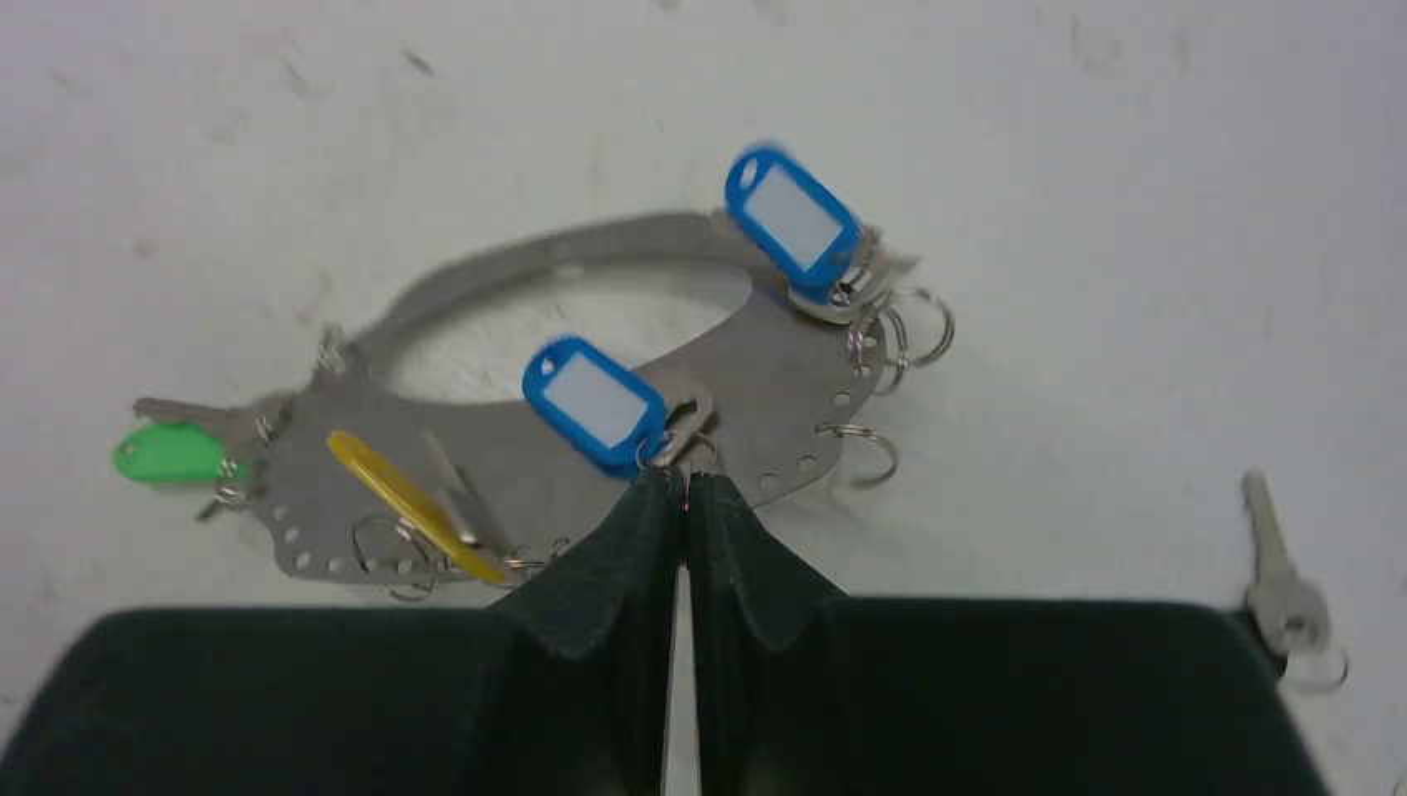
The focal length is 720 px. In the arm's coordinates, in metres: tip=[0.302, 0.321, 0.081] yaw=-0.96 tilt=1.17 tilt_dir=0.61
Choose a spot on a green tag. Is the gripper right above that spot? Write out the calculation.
Green tag: at (165, 453)
Where the gripper would land: (683, 485)
Gap right in the image ≈ -0.154 m
Gap up in the image ≈ 0.020 m
Image right, in the arm's axes = (cos(yaw), sin(yaw)) = (cos(-0.96), sin(-0.96)) = (0.574, -0.819)
Image up, in the arm's axes = (-sin(yaw), cos(yaw)) = (0.819, 0.574)
Move = gap right × image right + gap up × image up = -0.154 × (0.574, -0.819) + 0.020 × (0.819, 0.574) = (-0.072, 0.138) m
Target = tip + move = (0.302, 0.321) + (-0.072, 0.138) = (0.230, 0.459) m
Length of the move = √((-0.072)² + 0.138²) = 0.156 m
Lined up (within 0.02 m)? 0.156 ≥ 0.02, so no
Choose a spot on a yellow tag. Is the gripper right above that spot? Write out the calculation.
Yellow tag: at (389, 496)
Where the gripper would land: (683, 485)
Gap right in the image ≈ -0.072 m
Gap up in the image ≈ 0.002 m
Image right, in the arm's axes = (cos(yaw), sin(yaw)) = (cos(-0.96), sin(-0.96)) = (0.574, -0.819)
Image up, in the arm's axes = (-sin(yaw), cos(yaw)) = (0.819, 0.574)
Move = gap right × image right + gap up × image up = -0.072 × (0.574, -0.819) + 0.002 × (0.819, 0.574) = (-0.040, 0.060) m
Target = tip + move = (0.302, 0.321) + (-0.040, 0.060) = (0.262, 0.381) m
Length of the move = √((-0.040)² + 0.060²) = 0.072 m
Lined up (within 0.02 m)? 0.072 ≥ 0.02, so no
